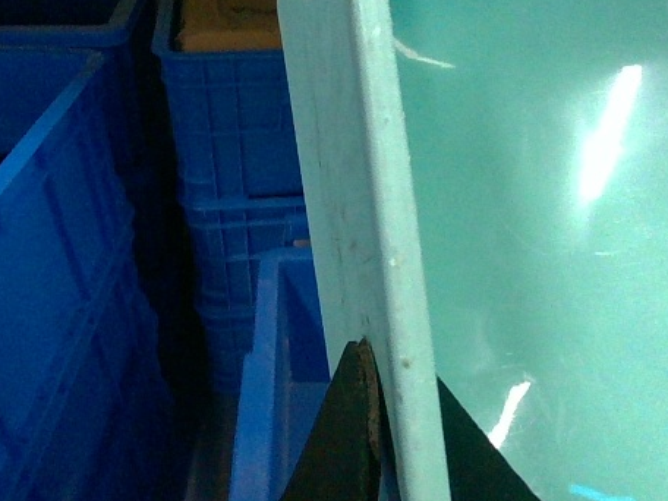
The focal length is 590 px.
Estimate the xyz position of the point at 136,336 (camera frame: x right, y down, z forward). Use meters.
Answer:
(-0.209, 0.091, 0.630)

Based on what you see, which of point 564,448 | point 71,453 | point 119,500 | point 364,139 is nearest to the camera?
point 364,139

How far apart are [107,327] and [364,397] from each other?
0.509 m

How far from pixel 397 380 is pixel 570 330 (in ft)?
0.376

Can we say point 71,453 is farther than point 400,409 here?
Yes

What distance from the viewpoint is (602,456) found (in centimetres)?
16.0

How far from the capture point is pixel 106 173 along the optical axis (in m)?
0.523

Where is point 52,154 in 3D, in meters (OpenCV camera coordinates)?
(-0.198, -0.068, 0.411)

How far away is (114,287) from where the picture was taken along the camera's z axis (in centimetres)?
55.6

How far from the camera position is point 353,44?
6.4cm

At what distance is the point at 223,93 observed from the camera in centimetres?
53.0

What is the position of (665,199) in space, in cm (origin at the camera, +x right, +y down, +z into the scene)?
(10.0, -1.5, 17.9)

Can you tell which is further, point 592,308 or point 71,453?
point 71,453

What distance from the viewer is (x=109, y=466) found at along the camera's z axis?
54.6cm

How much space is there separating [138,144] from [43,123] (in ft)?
0.694

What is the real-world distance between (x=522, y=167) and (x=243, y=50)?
0.399 metres

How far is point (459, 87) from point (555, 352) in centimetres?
8.0

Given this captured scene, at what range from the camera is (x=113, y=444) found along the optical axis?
56.1 centimetres

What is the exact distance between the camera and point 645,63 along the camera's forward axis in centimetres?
18.3

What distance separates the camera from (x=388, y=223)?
0.211 ft

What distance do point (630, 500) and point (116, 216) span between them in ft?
1.627

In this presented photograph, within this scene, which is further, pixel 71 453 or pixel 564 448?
pixel 71 453

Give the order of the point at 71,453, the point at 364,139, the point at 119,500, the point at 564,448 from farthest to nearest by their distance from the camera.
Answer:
the point at 119,500, the point at 71,453, the point at 564,448, the point at 364,139
